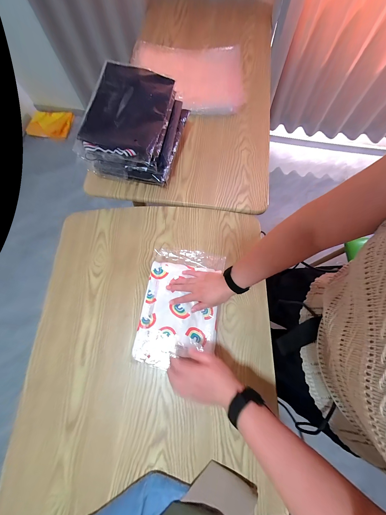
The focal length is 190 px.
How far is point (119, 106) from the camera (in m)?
0.481
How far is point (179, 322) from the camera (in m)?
0.476
